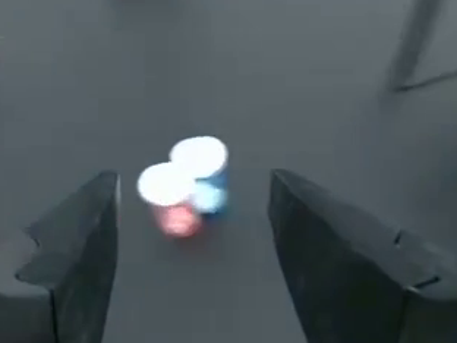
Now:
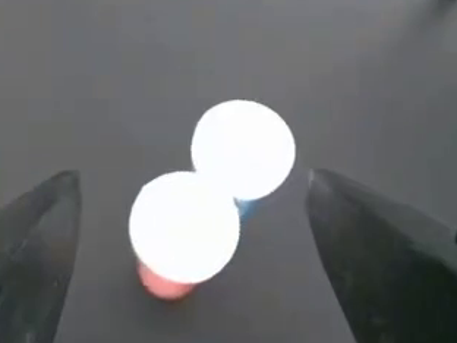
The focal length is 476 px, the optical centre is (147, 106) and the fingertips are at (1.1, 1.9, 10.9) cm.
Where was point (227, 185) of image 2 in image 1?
[189, 170]
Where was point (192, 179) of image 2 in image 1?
[172, 167]
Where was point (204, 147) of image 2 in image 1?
[177, 153]
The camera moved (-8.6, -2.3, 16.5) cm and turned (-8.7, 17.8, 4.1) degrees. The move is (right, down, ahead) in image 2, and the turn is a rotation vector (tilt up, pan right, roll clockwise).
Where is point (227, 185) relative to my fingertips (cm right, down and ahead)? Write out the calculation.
Same point in image 1: (189, 170)
Lens distortion: small
Corrected for the turn = (189, 170) rotated by (8.7, -17.8, -4.1) degrees = (41, 100)
Shift in x = 41 - 227 = -186 px
Pixels from centre = 41 - 147 = -106 px
Depth = (focal length × move right - pixels from centre × move ahead) / shift = (476 × (-8.6) - (-106) × 16.5) / (-186) = (-4093.6 - (-1749)) / (-186) = -2344.6 / (-186) = 12.6 cm
Right of the camera = (x - centre x) × depth / focal length = (227 - 147) × 12.6 / 476 = 2.1 cm
Down from the camera = (y - centre y) × depth / focal length = (185 - 106) × 12.6 / 476 = 2.1 cm
From the fingertips = (right, down, depth) - fingertips = (2.1, 2.1, 12.6) - (1.1, 1.9, 10.9) = (1.0, 0.2, 1.7) cm
Between the fingers? maybe
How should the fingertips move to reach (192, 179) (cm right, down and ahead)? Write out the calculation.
Same point in image 1: (172, 167)
Lens distortion: small
Corrected for the turn = (172, 167) rotated by (8.7, -17.8, -4.1) degrees = (23, 98)
Shift in x = 23 - 192 = -169 px
Pixels from centre = 23 - 147 = -124 px
Depth = (focal length × move right - pixels from centre × move ahead) / shift = (476 × (-8.6) - (-124) × 16.5) / (-169) = (-4093.6 - (-2046)) / (-169) = -2047.6 / (-169) = 12.1 cm
Right of the camera = (x - centre x) × depth / focal length = (192 - 147) × 12.1 / 476 = 1.1 cm
Down from the camera = (y - centre y) × depth / focal length = (179 - 106) × 12.1 / 476 = 1.9 cm
From the fingertips = (right, down, depth) - fingertips = (1.1, 1.9, 12.1) - (1.1, 1.9, 10.9) = (0.0, 0.0, 1.2) cm
Between the fingers? maybe
